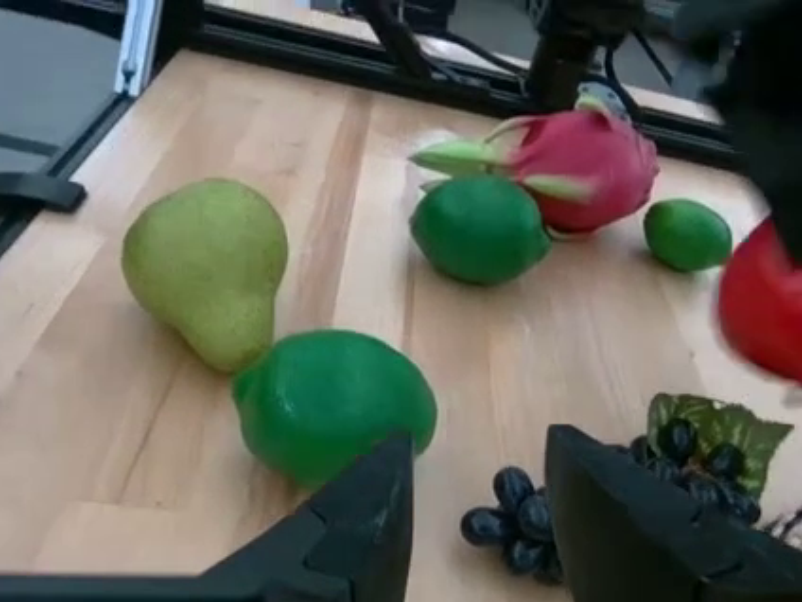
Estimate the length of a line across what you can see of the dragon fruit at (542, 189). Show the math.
True size ≈ 8.9 cm
Edge pixels: (522, 118), (556, 236)
Size in the image = √((556 − 522)² + (236 − 118)²) = 123 px
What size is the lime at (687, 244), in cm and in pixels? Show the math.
True size ≈ 5.3 cm
Edge pixels: (687, 199), (687, 271)
Size in the image = 271 − 199 = 72 px
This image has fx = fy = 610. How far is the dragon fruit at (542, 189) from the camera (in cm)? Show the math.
Depth = focal length × true size / size in the image = 610 × 8.9 / 123 = 44.1 cm
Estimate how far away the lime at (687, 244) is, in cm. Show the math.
Depth = focal length × true size / size in the image = 610 × 5.3 / 72 = 44.9 cm
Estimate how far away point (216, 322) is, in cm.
28.5
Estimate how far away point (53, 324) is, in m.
0.306
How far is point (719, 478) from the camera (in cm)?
28.0
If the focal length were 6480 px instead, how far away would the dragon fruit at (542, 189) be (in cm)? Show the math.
Depth = focal length × true size / size in the image = 6480 × 8.9 / 123 = 468.9 cm
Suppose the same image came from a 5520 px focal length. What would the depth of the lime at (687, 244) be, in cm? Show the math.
Depth = focal length × true size / size in the image = 5520 × 5.3 / 72 = 406.3 cm
